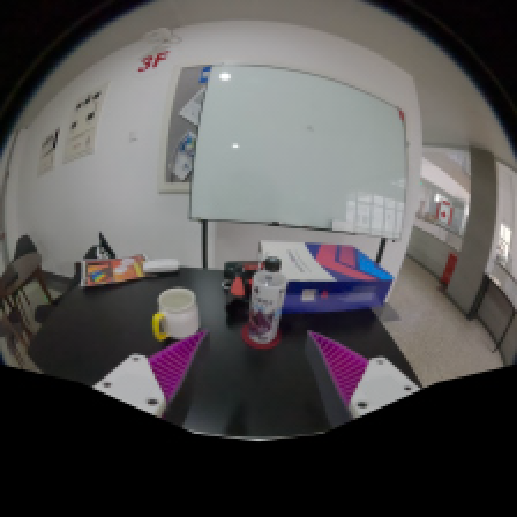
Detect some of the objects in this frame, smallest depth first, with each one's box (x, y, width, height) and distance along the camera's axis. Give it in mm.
1. white mug: [152, 289, 49, 53]; 368 mm
2. clear plastic bottle: [249, 256, 37, 88]; 378 mm
3. red round coaster: [240, 323, 42, 26]; 425 mm
4. blue cardboard box: [258, 240, 134, 74]; 520 mm
5. colorful magazine: [81, 254, 67, 32]; 559 mm
6. whiteboard: [192, 65, 214, 173]; 851 mm
7. bulletin board: [157, 65, 53, 127]; 1190 mm

